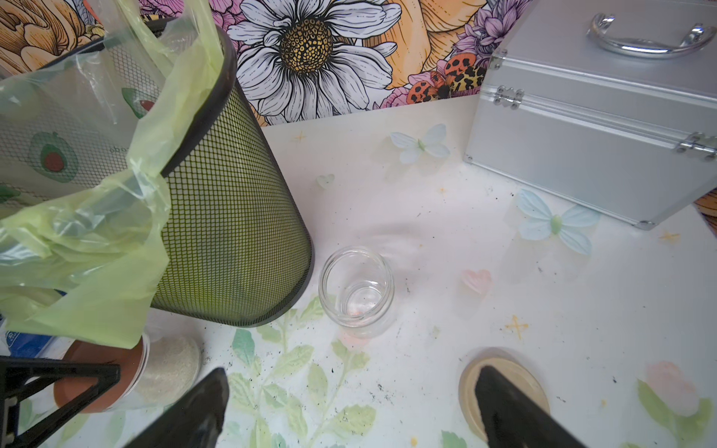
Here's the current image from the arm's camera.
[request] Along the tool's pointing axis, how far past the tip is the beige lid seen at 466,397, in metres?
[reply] The beige lid seen at 466,397: 0.110 metres.
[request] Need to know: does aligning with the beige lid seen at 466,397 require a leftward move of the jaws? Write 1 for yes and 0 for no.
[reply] 0
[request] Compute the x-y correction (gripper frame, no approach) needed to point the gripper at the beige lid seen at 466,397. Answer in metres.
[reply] Shift 0.125 metres to the right and 0.184 metres down.
